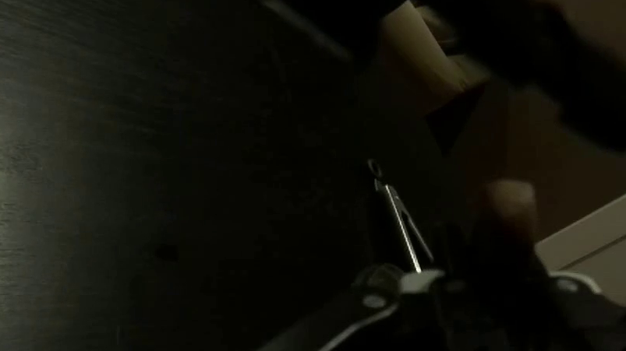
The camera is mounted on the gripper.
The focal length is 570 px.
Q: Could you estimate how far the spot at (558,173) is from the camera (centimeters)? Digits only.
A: 204.4
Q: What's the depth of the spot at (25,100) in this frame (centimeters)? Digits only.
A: 31.2
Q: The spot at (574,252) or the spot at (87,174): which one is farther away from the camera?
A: spot at (574,252)
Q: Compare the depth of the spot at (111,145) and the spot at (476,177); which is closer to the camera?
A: spot at (111,145)
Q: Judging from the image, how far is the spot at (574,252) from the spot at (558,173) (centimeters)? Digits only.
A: 30.5
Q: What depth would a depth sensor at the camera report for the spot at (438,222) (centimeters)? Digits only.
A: 61.3
